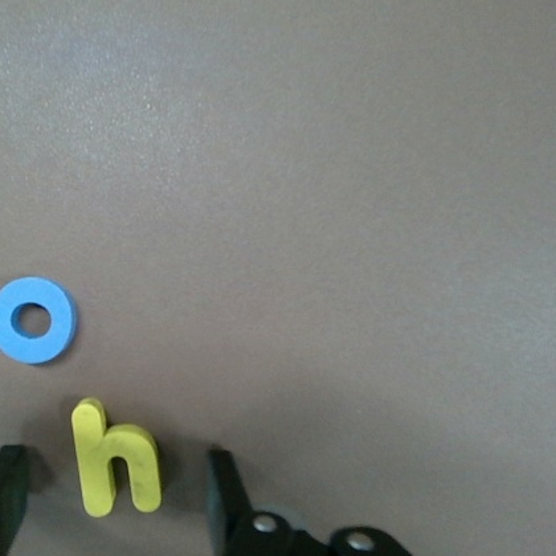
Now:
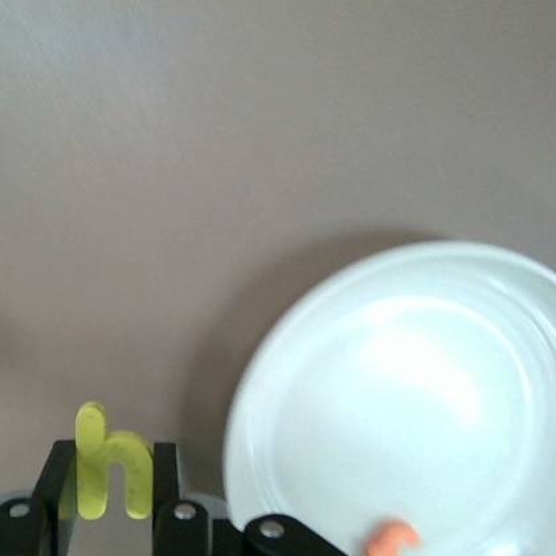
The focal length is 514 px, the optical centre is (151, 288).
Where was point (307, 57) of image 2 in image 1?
out of view
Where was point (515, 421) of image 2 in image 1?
out of view
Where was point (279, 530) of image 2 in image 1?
on the gripper
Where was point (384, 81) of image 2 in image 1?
out of view
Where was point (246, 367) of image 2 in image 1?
out of view
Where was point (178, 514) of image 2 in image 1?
on the gripper
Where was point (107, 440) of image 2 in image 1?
moved
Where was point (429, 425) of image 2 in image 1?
out of view
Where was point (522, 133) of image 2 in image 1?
out of view
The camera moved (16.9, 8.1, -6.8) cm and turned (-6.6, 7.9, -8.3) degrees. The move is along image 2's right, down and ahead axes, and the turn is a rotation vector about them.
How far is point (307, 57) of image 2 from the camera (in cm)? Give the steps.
In image 1: out of view, so can't triangulate
Depth ≈ 23.5 cm
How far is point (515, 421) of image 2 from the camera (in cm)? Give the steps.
In image 1: out of view, so can't triangulate
Depth ≈ 26.2 cm
